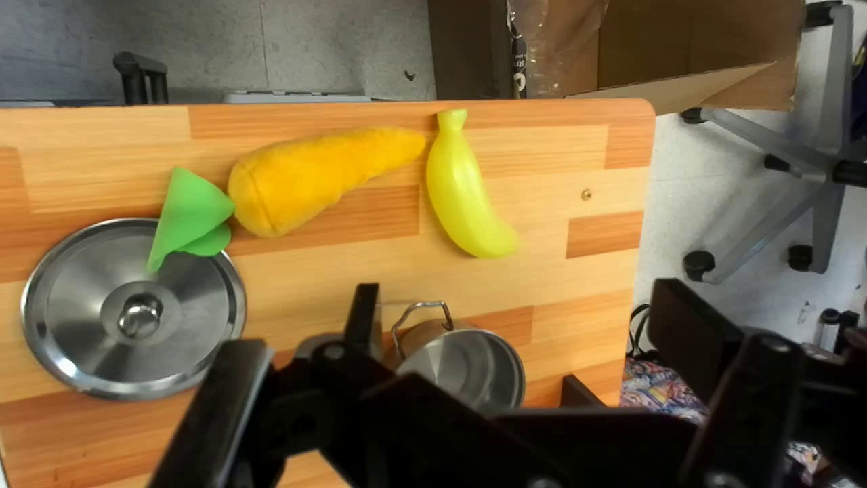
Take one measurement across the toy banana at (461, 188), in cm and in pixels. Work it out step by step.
Physical span ≈ 7.7 cm
Edges: (438, 131), (489, 257)
Span in the image = √((489 − 438)² + (257 − 131)²) = 136 px
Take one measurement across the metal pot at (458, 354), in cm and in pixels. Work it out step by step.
Physical span ≈ 9.0 cm
Edges: (394, 325), (525, 386)
Span in the image = √((525 − 394)² + (386 − 325)²) = 145 px
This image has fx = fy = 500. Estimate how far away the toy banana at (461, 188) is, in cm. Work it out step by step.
Depth = focal length × physical span ÷ span in the image = 500 × 7.7 ÷ 136 = 28.3 cm
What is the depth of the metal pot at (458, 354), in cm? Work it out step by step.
Depth = focal length × physical span ÷ span in the image = 500 × 9.0 ÷ 145 = 31.0 cm
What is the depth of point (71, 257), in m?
0.228
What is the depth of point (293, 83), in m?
0.795
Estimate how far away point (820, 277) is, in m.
1.359
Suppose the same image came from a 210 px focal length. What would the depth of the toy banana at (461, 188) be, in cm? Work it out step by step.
Depth = focal length × physical span ÷ span in the image = 210 × 7.7 ÷ 136 = 11.9 cm
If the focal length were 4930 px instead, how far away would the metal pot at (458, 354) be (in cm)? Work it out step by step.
Depth = focal length × physical span ÷ span in the image = 4930 × 9.0 ÷ 145 = 306.0 cm
